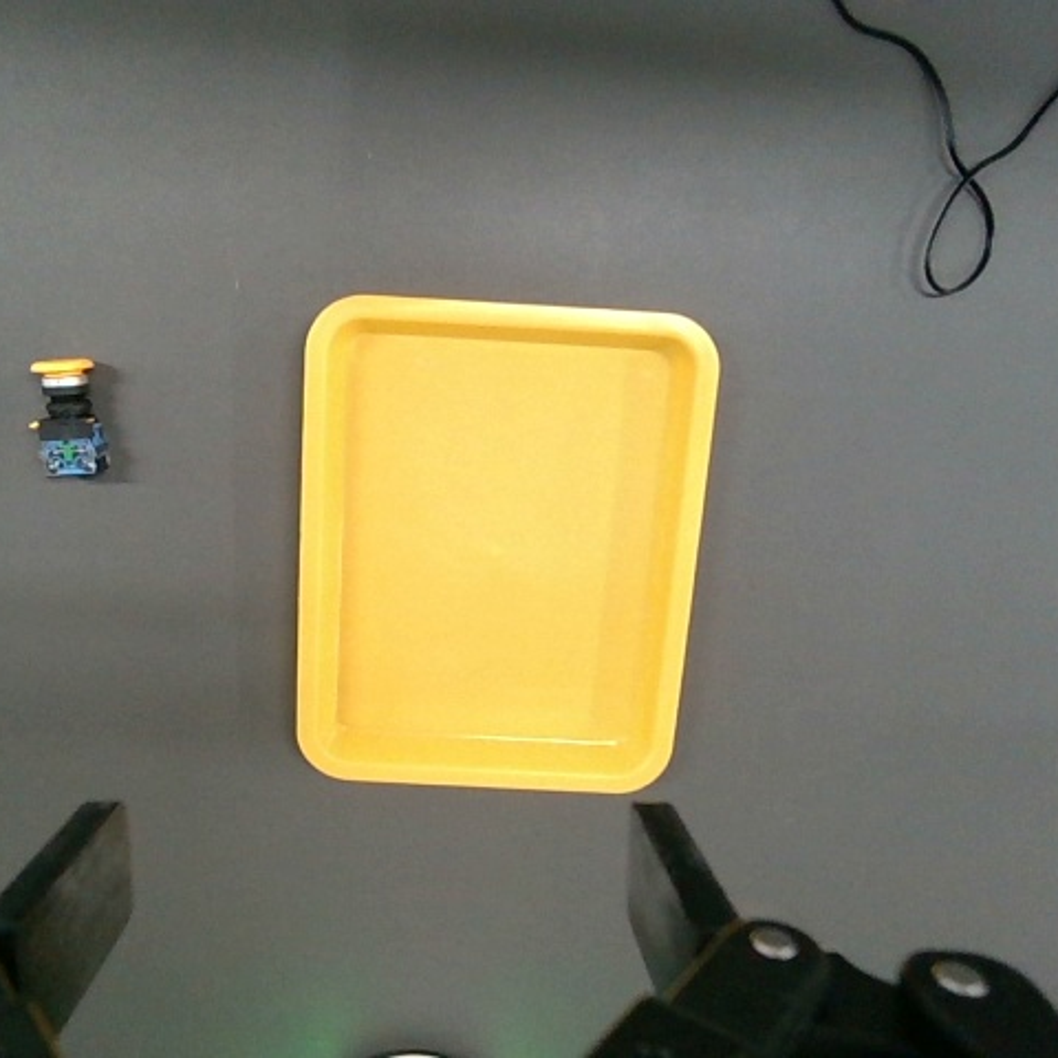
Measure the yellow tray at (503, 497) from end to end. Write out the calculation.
Physical span ≈ 33.2 cm
Edges: (487, 784), (515, 305)
Span in pixels = √((515 − 487)² + (784 − 305)²) = 480 px
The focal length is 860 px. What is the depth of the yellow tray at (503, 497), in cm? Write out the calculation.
Depth = focal length × physical span ÷ span in pixels = 860 × 33.2 ÷ 480 = 59.5 cm
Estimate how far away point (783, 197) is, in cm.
54.9
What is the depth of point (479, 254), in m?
0.559
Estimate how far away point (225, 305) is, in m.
0.569
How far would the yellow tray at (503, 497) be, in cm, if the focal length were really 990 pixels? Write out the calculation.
Depth = focal length × physical span ÷ span in pixels = 990 × 33.2 ÷ 480 = 68.5 cm
